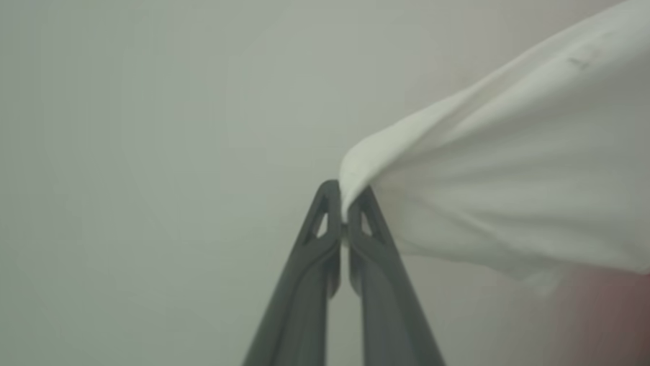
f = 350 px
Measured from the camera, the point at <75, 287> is 12.2 inches away.
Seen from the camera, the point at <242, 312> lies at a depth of 11.9 inches.
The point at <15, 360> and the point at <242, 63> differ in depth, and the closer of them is the point at <242, 63>.
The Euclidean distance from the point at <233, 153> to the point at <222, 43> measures 2.9 inches.
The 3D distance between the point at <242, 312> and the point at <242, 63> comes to 7.8 inches.
